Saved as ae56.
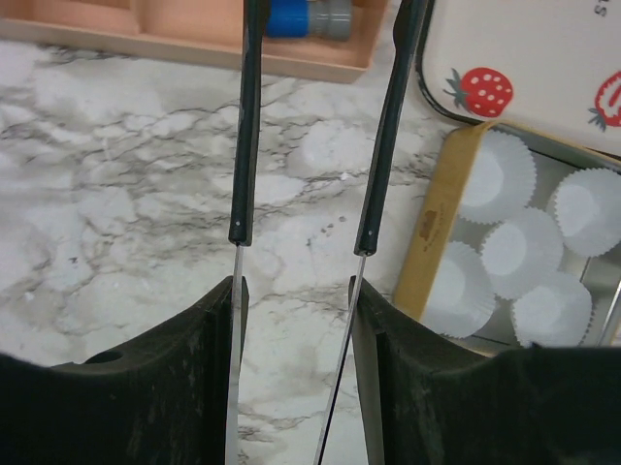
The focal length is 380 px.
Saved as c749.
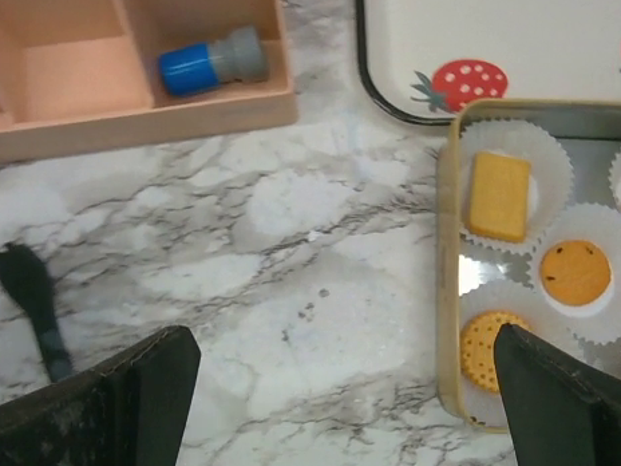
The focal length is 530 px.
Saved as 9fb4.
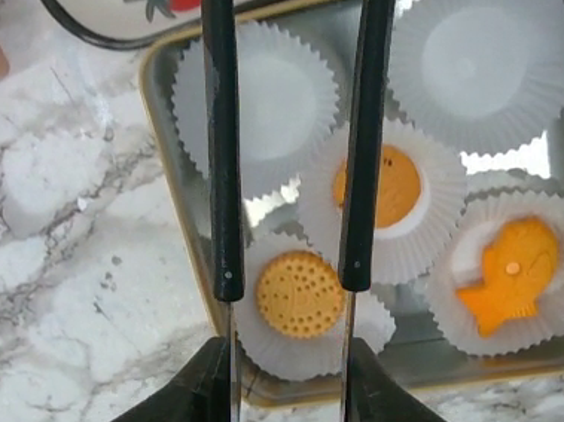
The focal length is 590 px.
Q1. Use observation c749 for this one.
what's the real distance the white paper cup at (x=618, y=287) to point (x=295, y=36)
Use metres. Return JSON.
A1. {"value_m": 0.269}

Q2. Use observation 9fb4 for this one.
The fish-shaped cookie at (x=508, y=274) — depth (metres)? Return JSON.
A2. {"value_m": 0.281}

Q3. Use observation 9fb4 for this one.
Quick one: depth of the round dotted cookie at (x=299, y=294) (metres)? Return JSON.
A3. {"value_m": 0.311}

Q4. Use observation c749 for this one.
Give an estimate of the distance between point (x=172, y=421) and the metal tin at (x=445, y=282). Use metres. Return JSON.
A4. {"value_m": 0.198}

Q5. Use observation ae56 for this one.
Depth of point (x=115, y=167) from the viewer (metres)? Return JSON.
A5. {"value_m": 0.302}

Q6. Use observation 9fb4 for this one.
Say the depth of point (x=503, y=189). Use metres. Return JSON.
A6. {"value_m": 0.291}

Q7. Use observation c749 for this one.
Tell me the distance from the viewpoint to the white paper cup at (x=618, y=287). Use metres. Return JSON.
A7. {"value_m": 0.308}

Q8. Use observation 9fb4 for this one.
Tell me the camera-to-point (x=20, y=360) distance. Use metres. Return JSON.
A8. {"value_m": 0.380}

